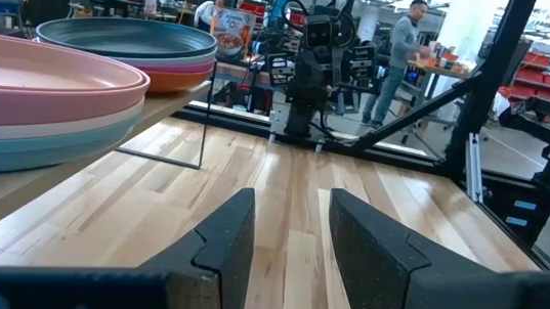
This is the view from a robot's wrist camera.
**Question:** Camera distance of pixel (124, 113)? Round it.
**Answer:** approximately 0.21 m

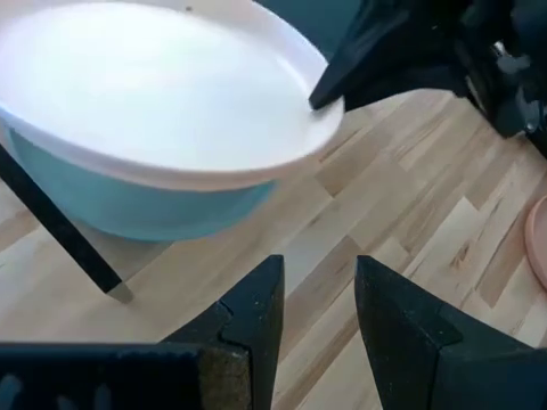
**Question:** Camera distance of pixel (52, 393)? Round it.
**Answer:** approximately 0.04 m

